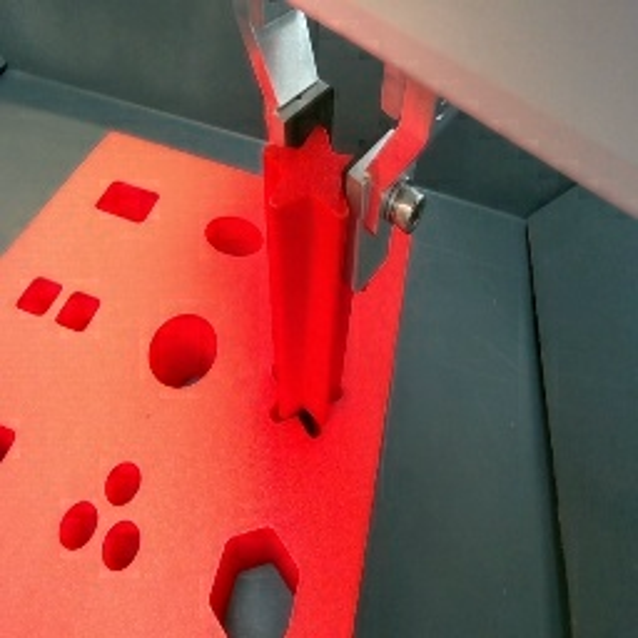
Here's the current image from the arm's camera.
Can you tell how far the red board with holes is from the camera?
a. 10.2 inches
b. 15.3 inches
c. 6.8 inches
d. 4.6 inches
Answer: c
